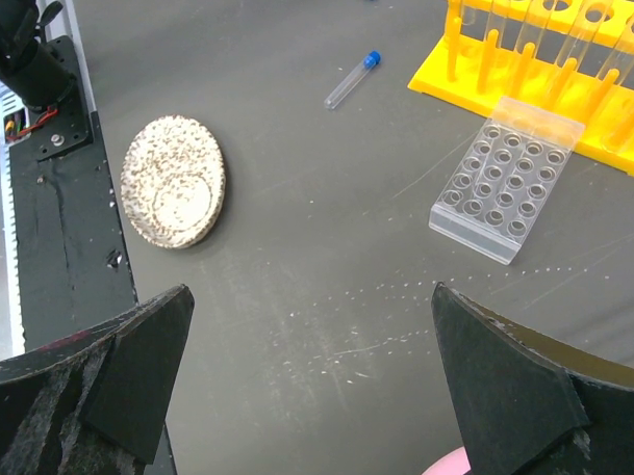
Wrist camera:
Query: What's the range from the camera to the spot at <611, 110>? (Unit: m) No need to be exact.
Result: Looks like 0.36 m.
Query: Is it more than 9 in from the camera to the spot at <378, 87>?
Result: yep
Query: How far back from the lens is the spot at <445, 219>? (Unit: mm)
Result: Around 341 mm.
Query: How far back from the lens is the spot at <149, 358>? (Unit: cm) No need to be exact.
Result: Close to 11 cm.
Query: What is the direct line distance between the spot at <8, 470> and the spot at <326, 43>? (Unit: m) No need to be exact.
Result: It's about 0.50 m.
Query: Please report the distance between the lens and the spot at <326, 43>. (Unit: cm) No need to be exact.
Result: Estimated at 48 cm.
